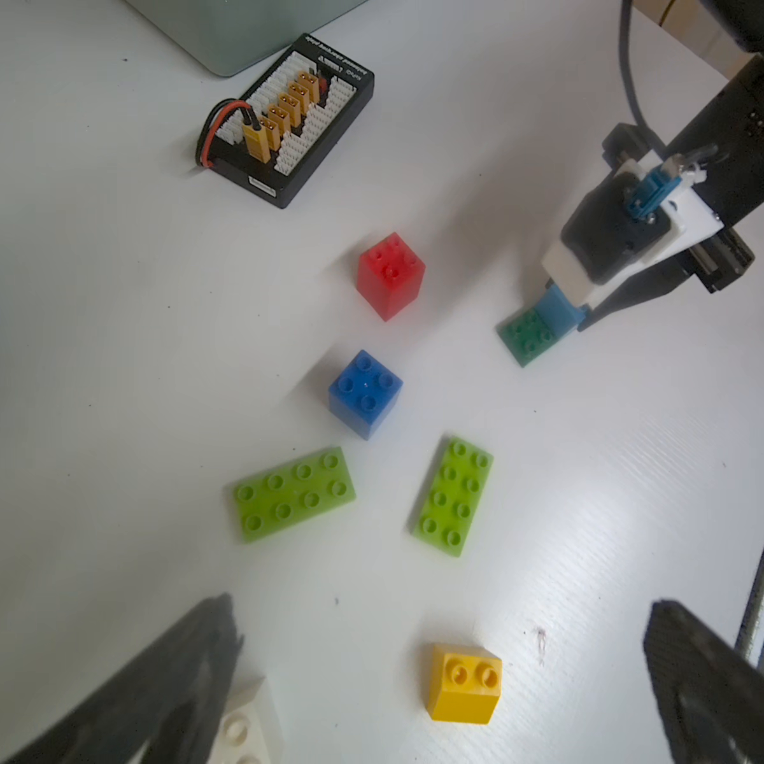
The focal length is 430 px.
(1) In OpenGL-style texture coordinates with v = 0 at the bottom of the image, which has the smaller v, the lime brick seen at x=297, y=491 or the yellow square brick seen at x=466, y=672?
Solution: the yellow square brick
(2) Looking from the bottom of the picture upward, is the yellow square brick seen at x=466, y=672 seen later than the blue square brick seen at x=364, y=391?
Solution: no
